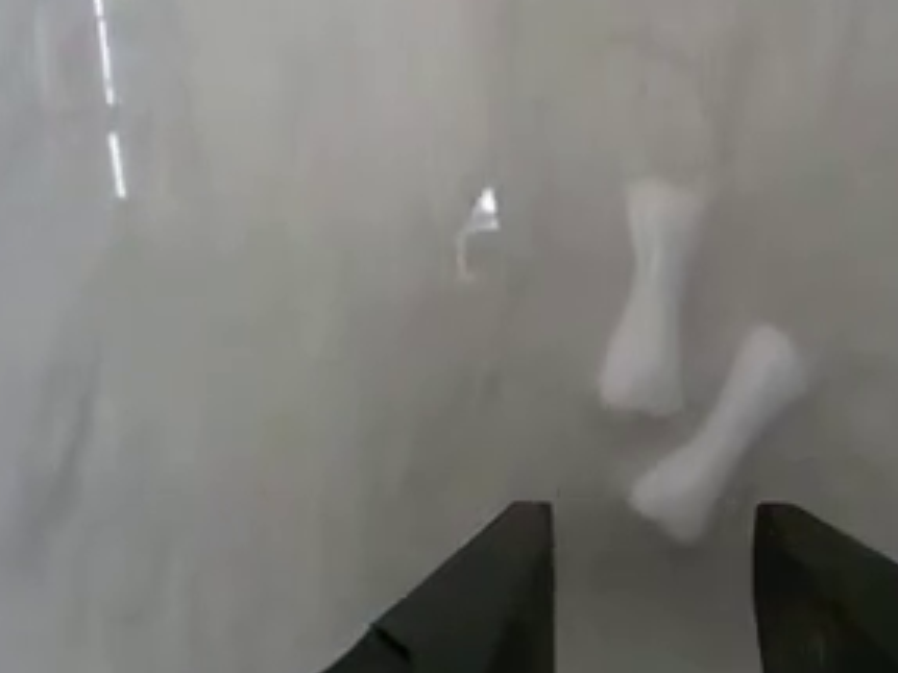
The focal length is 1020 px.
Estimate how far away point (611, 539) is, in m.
0.113
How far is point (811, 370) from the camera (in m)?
0.117
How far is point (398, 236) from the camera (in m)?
0.111
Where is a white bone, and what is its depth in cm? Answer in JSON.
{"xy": [677, 489], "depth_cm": 11.5}
